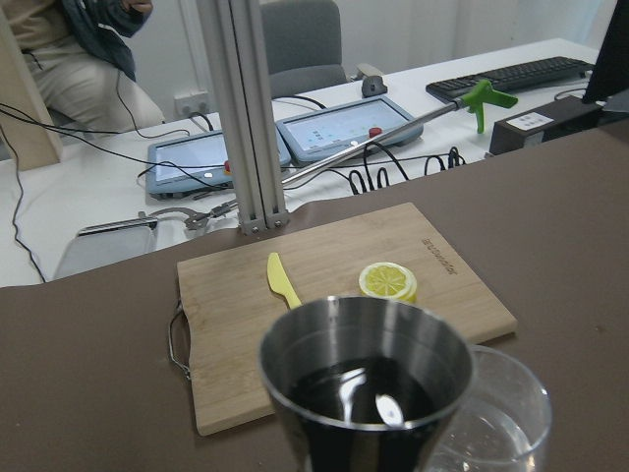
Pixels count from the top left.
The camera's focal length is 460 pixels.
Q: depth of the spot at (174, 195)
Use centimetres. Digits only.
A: 92.0
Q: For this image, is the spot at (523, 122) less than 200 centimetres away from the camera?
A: Yes.
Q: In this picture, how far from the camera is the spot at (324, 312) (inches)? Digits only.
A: 9.3
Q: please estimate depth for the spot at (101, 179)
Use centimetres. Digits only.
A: 102.1
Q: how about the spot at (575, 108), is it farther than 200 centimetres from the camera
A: No.
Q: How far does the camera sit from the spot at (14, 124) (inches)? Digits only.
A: 40.0
